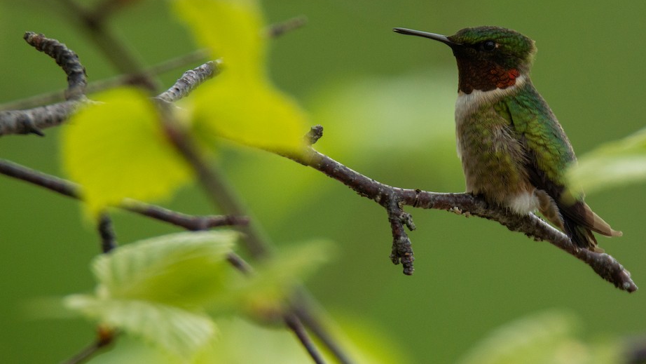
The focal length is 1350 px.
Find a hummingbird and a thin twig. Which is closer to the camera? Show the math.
Hummingbird: pixel (513, 133), depth ≈ 36.0 cm
Thin twig: pixel (457, 207), depth ≈ 30.0 cm
Depths: 30.0 < 36.0
Closer to the camera: thin twig
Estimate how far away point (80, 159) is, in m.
0.236
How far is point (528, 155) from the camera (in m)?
0.354
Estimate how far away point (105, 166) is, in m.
0.236
